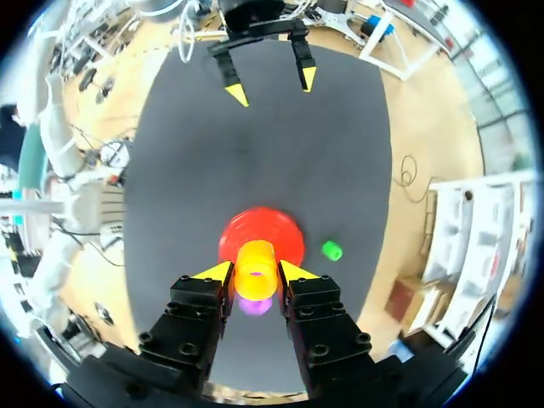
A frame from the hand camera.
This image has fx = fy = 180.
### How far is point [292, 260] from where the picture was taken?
Roughly 13.5 inches.

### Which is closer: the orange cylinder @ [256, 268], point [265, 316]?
The orange cylinder @ [256, 268].

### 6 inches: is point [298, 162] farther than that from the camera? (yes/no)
Yes.

